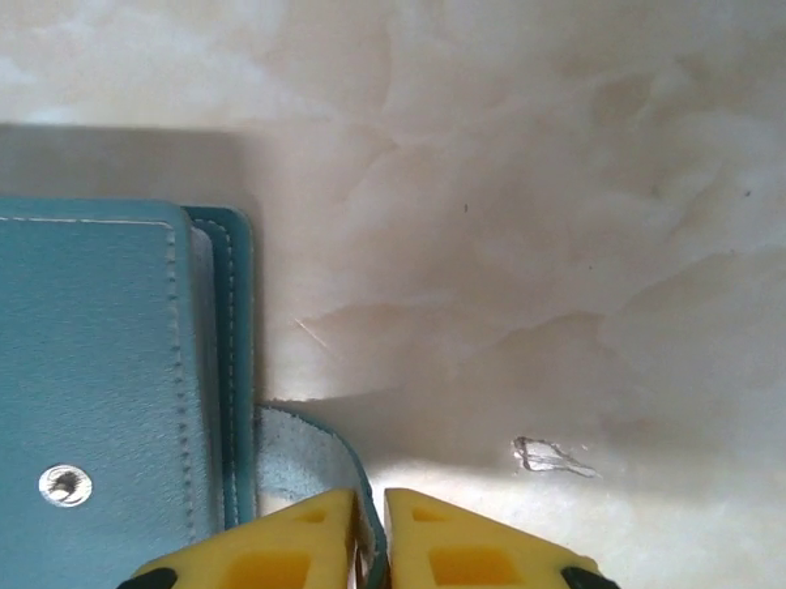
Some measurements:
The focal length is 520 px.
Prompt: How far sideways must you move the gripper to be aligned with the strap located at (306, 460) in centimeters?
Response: 1.4 centimetres to the left

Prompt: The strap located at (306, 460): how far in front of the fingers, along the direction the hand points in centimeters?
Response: About 1.7 centimetres

